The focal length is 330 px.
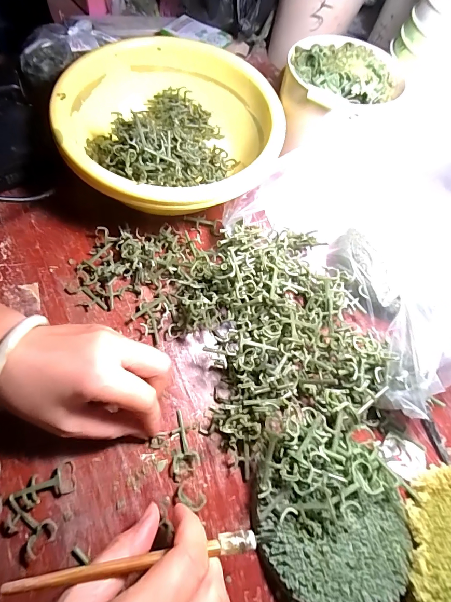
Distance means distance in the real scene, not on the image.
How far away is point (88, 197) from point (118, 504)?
0.268m

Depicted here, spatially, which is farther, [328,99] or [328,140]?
[328,140]

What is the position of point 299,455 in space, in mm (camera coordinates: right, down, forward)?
(46, 98, 258)

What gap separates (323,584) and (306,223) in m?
0.282

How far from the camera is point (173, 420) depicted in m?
0.288

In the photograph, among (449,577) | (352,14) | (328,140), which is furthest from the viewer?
(352,14)

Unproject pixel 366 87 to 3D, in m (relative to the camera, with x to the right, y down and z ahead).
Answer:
(0.124, -0.197, 0.289)

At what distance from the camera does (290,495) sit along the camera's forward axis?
26.9 cm

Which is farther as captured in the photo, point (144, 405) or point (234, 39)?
point (234, 39)

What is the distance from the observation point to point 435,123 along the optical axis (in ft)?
1.007

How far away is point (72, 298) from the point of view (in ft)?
0.990

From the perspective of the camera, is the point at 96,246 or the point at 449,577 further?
the point at 96,246

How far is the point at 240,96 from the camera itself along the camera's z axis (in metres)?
0.362

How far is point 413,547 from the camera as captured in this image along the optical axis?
27.4 cm

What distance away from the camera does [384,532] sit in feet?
0.894

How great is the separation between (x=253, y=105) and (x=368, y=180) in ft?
0.497

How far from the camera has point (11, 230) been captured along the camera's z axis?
1.022 feet

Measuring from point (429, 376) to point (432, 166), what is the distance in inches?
7.47

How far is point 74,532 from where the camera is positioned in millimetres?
251

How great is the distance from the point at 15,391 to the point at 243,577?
198mm

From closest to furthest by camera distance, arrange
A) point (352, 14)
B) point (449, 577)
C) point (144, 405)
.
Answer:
point (144, 405) < point (449, 577) < point (352, 14)

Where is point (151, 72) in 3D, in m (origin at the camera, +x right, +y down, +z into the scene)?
(-0.091, -0.284, 0.354)

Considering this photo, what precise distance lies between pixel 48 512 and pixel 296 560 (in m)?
0.170
